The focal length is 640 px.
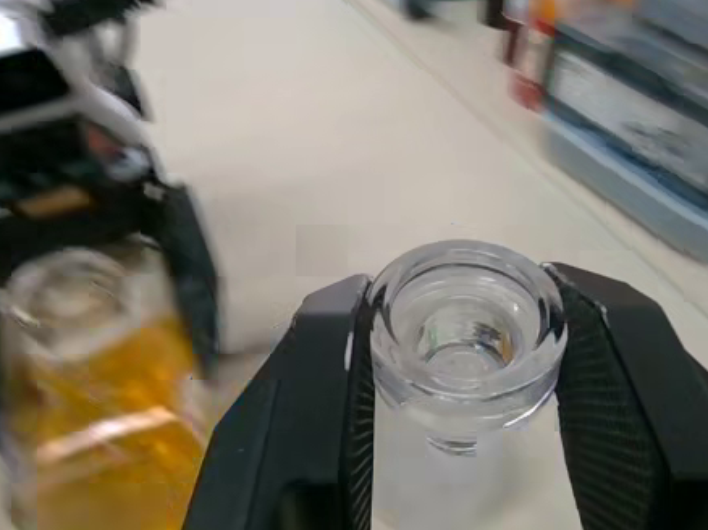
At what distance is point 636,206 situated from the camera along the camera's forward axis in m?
0.40

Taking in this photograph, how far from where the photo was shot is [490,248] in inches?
3.79

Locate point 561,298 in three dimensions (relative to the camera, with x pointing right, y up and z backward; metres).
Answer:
(0.029, -0.005, -0.086)

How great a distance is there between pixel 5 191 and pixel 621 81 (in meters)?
0.35

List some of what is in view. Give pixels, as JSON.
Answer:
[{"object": "clear glass stopper", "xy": [464, 332]}]

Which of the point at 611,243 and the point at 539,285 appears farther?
the point at 611,243

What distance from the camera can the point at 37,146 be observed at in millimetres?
207

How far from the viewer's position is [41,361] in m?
0.18

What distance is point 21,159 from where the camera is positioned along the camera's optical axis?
205 mm

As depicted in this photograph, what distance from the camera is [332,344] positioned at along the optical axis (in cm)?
7.5

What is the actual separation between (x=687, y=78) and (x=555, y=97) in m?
0.10

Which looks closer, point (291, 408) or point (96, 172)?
point (291, 408)

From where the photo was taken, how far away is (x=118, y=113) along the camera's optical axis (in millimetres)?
223

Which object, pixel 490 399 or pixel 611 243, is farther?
pixel 611 243

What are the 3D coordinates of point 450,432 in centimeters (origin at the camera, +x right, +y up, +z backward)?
(1.3, -2.2, -8.4)

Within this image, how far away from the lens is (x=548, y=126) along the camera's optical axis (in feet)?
1.46

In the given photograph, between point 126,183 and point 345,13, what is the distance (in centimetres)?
47.9

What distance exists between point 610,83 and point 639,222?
0.09 metres
